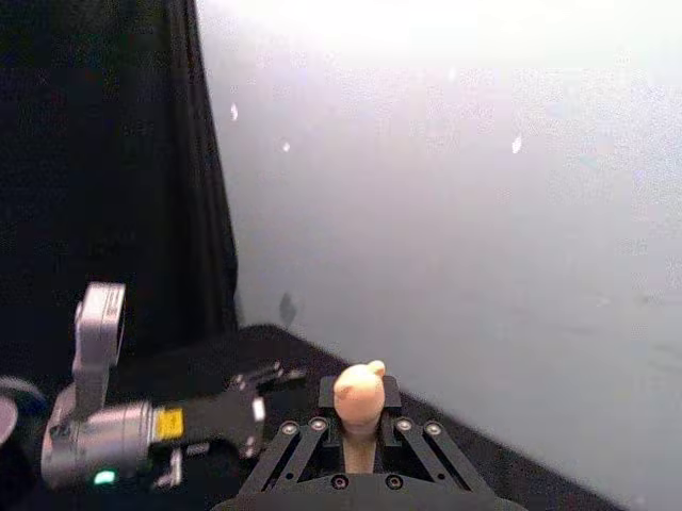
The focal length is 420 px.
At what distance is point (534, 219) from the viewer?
0.437 meters

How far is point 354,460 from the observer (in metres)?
0.145

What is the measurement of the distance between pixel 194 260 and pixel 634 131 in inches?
33.58

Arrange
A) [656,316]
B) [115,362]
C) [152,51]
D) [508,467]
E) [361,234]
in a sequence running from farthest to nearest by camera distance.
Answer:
1. [152,51]
2. [361,234]
3. [508,467]
4. [656,316]
5. [115,362]

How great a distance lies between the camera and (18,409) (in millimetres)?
328

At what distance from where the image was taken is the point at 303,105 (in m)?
0.694

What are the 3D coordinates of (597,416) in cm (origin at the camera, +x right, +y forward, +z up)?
(26.6, 42.7, -16.6)

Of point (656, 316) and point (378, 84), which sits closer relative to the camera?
point (656, 316)

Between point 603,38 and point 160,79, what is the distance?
32.83 inches

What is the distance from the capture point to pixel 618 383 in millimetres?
404

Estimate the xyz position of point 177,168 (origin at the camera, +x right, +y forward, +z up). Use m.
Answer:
(-0.361, 0.941, 0.196)

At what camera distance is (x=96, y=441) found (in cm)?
33.0

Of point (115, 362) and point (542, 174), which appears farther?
point (542, 174)

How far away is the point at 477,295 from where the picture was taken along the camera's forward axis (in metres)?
0.508

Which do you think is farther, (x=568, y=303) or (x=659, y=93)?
(x=568, y=303)

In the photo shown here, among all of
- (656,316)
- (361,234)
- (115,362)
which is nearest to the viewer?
(115,362)

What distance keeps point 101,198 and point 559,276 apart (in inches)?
33.60

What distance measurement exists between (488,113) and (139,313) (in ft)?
2.731

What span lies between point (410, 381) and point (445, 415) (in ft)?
0.248

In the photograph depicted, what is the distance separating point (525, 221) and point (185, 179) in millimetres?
745

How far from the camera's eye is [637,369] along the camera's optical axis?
0.390m

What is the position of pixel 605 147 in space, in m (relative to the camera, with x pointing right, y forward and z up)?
(0.241, 0.374, 0.098)

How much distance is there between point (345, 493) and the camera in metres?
0.094
